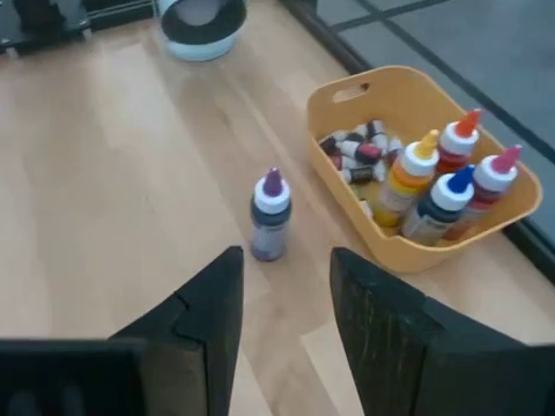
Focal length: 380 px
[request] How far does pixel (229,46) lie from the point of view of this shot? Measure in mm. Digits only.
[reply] 538
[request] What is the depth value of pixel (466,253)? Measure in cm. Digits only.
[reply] 38.6
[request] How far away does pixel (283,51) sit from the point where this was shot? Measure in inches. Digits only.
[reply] 21.6
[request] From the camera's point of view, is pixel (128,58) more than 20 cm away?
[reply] Yes.
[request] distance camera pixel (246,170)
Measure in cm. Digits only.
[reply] 42.5
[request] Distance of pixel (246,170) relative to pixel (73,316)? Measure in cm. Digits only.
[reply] 22.7
